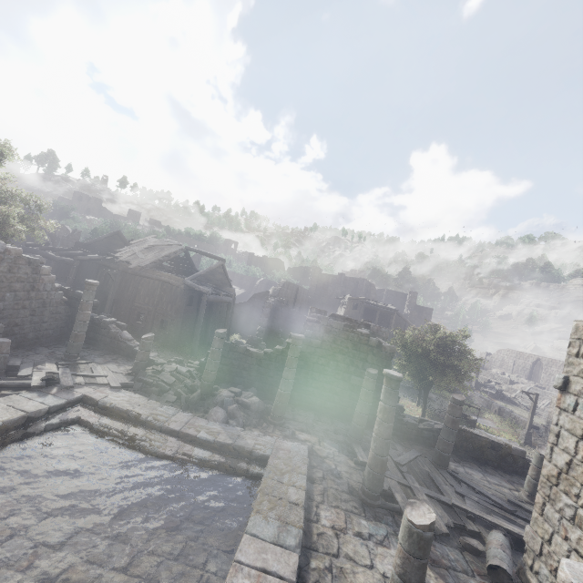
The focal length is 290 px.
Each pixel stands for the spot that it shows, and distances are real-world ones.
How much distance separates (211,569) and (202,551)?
45 cm

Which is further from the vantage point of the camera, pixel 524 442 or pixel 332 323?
pixel 524 442

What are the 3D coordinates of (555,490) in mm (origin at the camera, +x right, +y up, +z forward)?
(5061, -3819, 5594)

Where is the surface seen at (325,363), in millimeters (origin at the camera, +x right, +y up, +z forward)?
(1787, -3741, 15250)

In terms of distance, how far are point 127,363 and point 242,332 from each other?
25.0m

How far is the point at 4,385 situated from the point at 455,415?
54.8 ft

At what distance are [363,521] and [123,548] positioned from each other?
5.91 m

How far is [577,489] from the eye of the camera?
5176 mm

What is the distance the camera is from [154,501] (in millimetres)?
7309

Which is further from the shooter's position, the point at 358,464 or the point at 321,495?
the point at 358,464

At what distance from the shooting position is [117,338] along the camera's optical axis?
16547 mm

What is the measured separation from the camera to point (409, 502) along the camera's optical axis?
5.80m

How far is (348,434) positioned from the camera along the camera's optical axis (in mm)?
13133

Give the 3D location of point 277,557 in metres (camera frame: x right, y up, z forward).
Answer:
(-0.29, -5.38, 5.91)

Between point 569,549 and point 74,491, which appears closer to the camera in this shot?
point 569,549

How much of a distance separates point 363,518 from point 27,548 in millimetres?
7582

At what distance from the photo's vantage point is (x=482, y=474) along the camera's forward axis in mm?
13102

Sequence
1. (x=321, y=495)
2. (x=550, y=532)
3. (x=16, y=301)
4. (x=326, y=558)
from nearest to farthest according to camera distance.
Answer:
1. (x=550, y=532)
2. (x=326, y=558)
3. (x=321, y=495)
4. (x=16, y=301)

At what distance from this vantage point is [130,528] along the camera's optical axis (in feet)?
21.0

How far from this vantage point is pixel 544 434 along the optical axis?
2794 centimetres

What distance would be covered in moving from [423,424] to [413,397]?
19703mm

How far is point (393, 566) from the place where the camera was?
18.5 feet

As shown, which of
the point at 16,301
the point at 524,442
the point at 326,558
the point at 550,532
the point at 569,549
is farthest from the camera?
the point at 524,442
